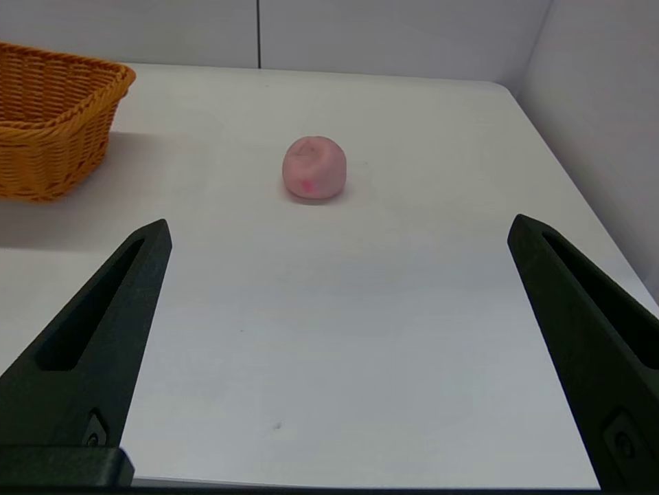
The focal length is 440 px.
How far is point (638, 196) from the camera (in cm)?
38.4
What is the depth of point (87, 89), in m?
0.475
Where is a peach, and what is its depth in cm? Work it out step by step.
Position in the image: (314, 167)
Edge pixels: (281, 169), (347, 169)
Size in the image = 347 - 281 = 66 px
True size ≈ 6.1 cm
Distance = focal length · true size / size in the image = 440 · 6.1 / 66 = 40.7 cm
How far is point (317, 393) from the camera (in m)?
0.267
